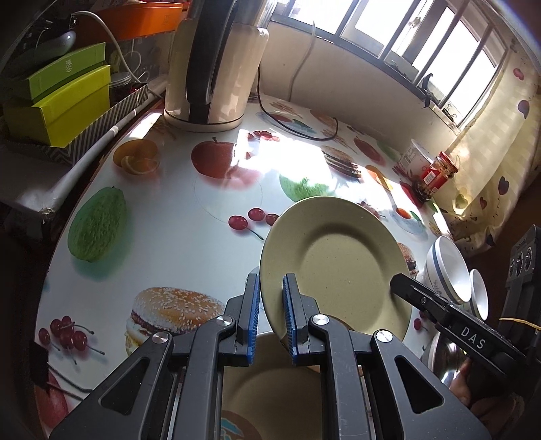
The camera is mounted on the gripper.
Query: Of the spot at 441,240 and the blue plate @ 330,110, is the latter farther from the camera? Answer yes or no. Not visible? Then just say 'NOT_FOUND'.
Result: NOT_FOUND
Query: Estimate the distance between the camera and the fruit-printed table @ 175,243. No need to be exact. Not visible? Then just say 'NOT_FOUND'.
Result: 18 centimetres
